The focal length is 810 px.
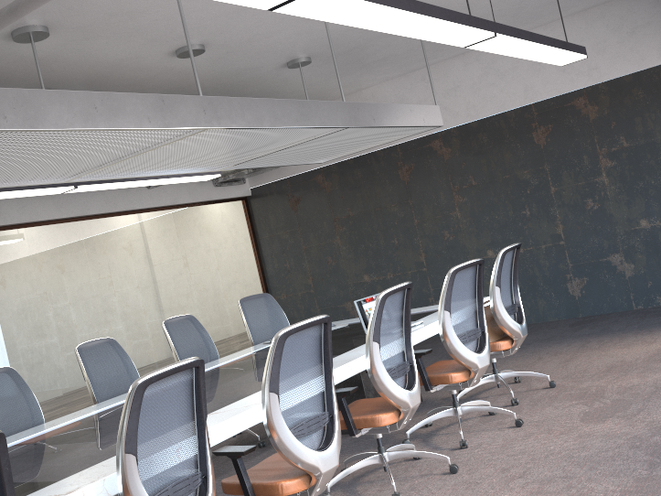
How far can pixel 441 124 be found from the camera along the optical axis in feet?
24.4

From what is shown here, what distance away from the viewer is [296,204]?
11.5 m

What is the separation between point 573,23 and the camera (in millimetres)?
9184

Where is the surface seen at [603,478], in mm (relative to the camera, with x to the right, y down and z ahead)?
(1391, 1173, 4192)

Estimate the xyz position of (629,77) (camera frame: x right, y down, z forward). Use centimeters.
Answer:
(322, -184, 896)

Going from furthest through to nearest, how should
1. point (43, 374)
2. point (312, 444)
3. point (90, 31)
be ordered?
point (43, 374) → point (90, 31) → point (312, 444)

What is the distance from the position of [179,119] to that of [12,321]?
15.6 ft

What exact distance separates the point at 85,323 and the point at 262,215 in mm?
3524

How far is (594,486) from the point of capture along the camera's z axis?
411cm

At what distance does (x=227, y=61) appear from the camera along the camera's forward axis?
7.54m

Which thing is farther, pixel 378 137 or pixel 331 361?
pixel 378 137

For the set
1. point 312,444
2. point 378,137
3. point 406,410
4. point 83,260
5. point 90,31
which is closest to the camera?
point 312,444

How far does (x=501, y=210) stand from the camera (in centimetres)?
990

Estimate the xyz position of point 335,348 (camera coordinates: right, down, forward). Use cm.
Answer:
(4, 71, 577)

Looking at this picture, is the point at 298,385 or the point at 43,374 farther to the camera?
the point at 43,374

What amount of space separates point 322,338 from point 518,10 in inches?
221

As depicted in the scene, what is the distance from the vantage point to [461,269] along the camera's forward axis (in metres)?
5.30

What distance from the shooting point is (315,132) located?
606 cm

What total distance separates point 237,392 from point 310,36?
12.5ft

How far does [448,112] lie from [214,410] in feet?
21.8

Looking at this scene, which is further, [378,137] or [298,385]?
[378,137]

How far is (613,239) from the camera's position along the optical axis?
364 inches

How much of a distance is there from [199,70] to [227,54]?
0.47m
